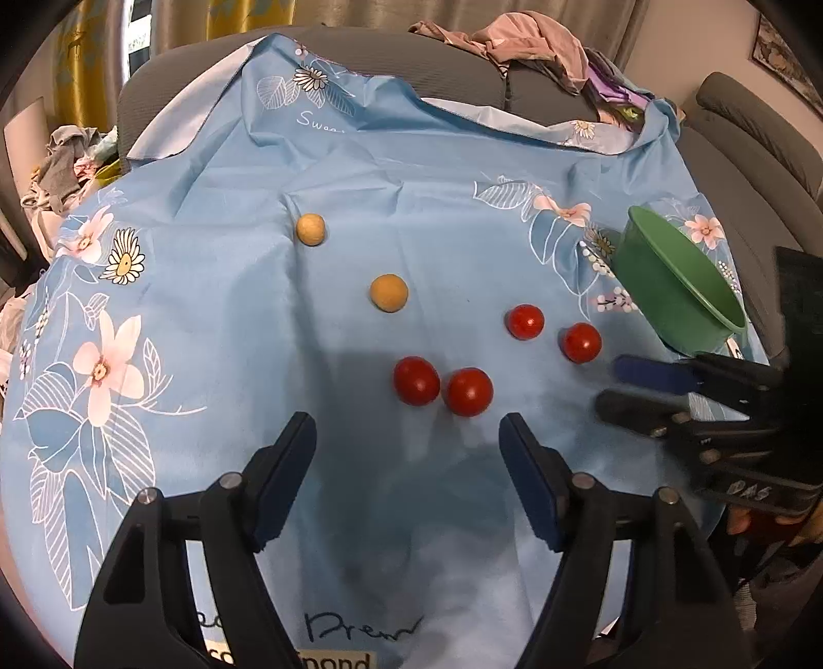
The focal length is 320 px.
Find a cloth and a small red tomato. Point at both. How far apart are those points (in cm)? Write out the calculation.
Cloth: pixel (221, 326), depth ≈ 18.3 cm
Small red tomato: pixel (469, 391), depth ≈ 17.4 cm
Offset in the image plane ≈ 16.4 cm
Depth offset = 18.3 − 17.4 = 0.9 cm
Straight-line distance = √(offset in the image plane² + depth offset²) = √(16.4² + 0.9²) = 16.4 cm
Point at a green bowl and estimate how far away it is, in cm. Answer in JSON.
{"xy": [678, 288], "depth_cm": 21.2}
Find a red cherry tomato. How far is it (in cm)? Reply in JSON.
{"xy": [581, 340], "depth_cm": 21.2}
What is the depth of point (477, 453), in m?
0.17
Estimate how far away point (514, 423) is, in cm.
10.5
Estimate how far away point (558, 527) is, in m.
0.06
